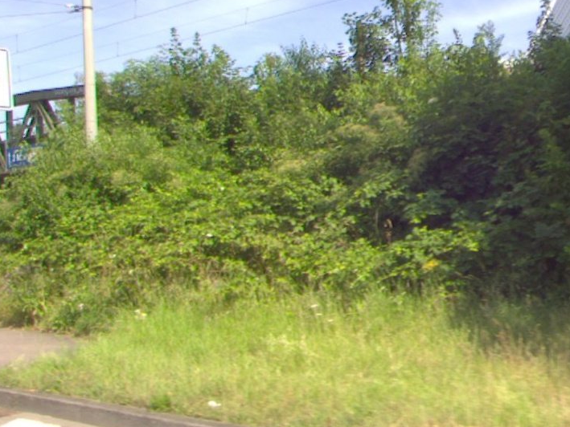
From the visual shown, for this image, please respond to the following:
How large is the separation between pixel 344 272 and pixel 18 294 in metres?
6.67

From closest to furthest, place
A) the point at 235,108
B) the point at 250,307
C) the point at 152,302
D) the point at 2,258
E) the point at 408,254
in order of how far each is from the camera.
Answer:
1. the point at 408,254
2. the point at 250,307
3. the point at 152,302
4. the point at 2,258
5. the point at 235,108

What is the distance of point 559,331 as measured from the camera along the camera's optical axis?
26.1ft

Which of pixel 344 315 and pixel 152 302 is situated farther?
pixel 152 302

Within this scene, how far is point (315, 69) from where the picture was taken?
2182 centimetres

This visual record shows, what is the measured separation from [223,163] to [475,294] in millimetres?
11351

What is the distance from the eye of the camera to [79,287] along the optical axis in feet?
48.3

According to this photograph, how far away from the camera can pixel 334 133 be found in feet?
45.8

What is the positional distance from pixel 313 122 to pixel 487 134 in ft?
19.2

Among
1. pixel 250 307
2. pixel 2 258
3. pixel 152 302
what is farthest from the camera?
pixel 2 258

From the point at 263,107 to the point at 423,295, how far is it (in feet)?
32.5

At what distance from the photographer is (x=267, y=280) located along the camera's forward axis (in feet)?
39.4

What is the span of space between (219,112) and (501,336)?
56.7 feet

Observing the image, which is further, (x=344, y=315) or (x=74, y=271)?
(x=74, y=271)

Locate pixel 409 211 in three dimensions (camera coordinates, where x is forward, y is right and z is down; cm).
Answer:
(1121, 178, -4)

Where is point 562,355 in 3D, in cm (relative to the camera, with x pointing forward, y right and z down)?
(734, 269, 134)

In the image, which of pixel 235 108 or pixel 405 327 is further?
pixel 235 108

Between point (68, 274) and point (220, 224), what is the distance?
451cm

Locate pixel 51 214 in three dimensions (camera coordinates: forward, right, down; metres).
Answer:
(16.78, -4.40, 0.04)

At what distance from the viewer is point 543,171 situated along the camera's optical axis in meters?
9.90

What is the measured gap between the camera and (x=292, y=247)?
12.0 m

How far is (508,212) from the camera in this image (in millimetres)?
11565

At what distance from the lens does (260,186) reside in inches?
588
